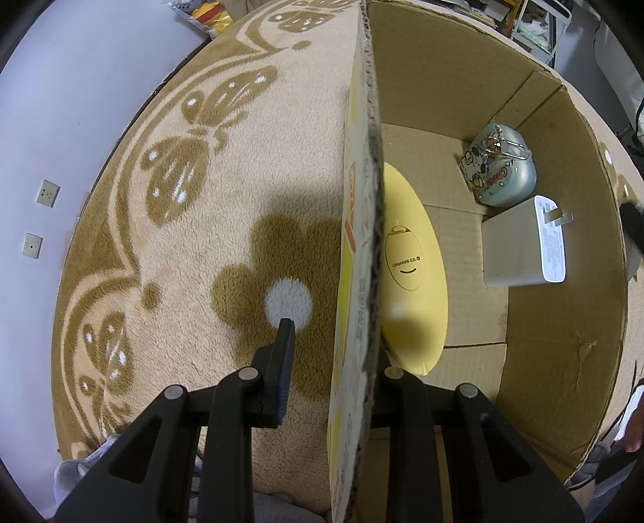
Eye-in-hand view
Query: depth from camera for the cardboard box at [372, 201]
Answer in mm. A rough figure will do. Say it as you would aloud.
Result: forty-seven millimetres
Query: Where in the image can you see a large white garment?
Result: not in the image
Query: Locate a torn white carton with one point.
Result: not in frame
